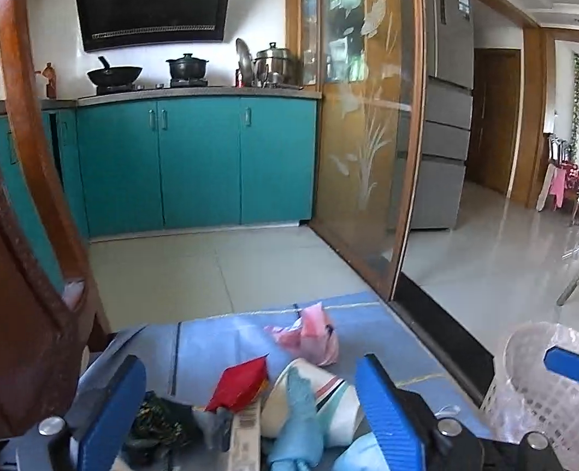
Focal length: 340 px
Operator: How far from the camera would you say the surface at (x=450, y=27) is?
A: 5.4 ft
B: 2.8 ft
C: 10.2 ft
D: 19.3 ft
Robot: A
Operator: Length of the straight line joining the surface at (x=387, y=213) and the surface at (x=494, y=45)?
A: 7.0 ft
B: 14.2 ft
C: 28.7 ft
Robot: B
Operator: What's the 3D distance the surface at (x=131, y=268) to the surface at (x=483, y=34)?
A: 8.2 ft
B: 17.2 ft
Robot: B
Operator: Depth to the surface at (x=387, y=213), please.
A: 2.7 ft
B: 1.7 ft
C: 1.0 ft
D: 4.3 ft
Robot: D
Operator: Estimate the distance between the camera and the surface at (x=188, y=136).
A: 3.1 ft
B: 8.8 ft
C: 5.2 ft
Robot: C
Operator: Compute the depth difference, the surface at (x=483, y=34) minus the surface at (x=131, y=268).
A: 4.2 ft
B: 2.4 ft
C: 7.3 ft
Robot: C
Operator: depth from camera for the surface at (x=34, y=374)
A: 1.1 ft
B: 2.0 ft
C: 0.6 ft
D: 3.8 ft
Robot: C
